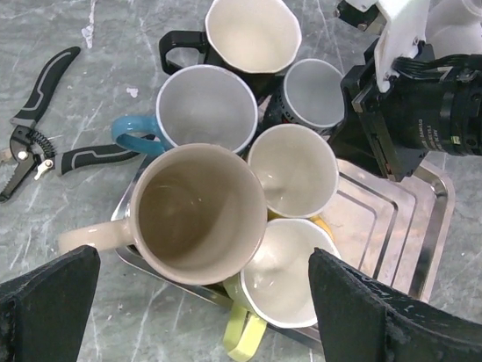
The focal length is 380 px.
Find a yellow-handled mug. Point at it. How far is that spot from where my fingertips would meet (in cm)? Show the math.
Where the fingertips would meet: pixel (202, 254), depth ≈ 14.9 cm
Yellow-handled mug: pixel (269, 291), depth ≈ 37.2 cm
Forward = object depth − fingertip depth = 37.2 − 14.9 = 22.3 cm
Right of the fingertips ≈ 5.7 cm
Down from the fingertips ≈ 6.2 cm
Straight-line distance = √(forward² + right² + down²) = √(22.3² + 5.7² + 6.2²) = 23.8 cm
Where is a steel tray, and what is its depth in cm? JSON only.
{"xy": [387, 218], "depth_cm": 44.2}
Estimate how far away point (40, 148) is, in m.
0.366
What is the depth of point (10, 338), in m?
0.086
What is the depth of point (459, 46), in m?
0.310
